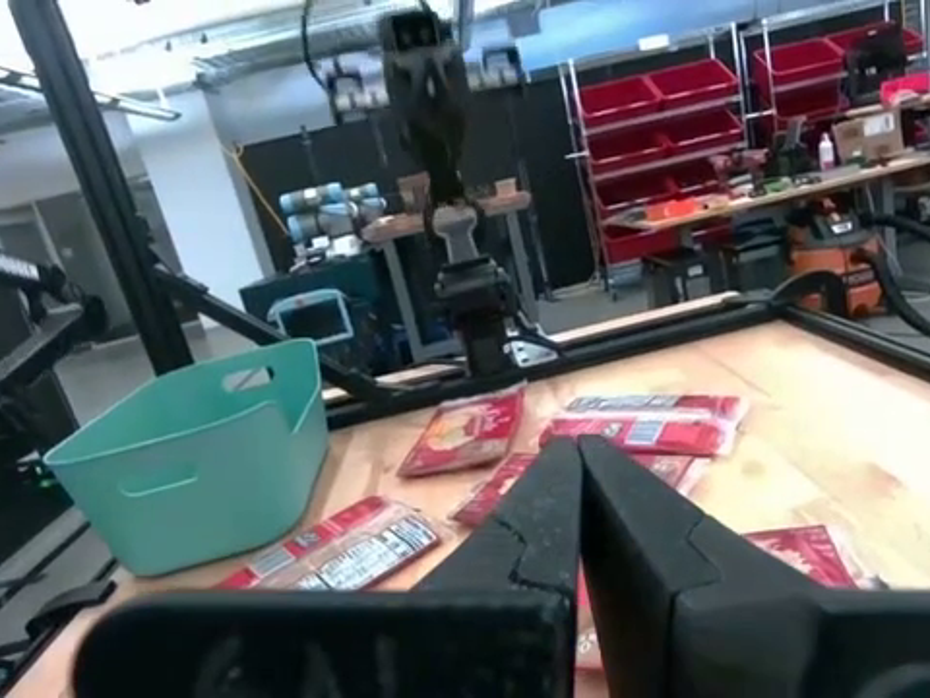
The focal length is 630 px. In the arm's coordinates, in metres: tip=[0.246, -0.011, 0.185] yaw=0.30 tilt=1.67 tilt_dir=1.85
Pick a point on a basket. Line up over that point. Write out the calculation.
Basket: at (188, 466)
Going straight down, the gripper lands: below the image
Error right in the image ≈ -0.282 m
Error up in the image ≈ 0.331 m
Image right, in the arm's axes = (cos(yaw), sin(yaw)) = (cos(0.30), sin(0.30)) = (0.955, 0.296)
Image up, in the arm's axes = (-sin(yaw), cos(yaw)) = (-0.296, 0.955)
Move = error right × image right + error up × image up = -0.282 × (0.955, 0.296) + 0.331 × (-0.296, 0.955) = (-0.367, 0.233) m
Target = tip + move = (0.246, -0.011) + (-0.367, 0.233) = (-0.121, 0.222) m
Length of the move = √((-0.367)² + 0.233²) = 0.435 m
Already lined up (within 0.02 m)? 0.435 ≥ 0.02, so no
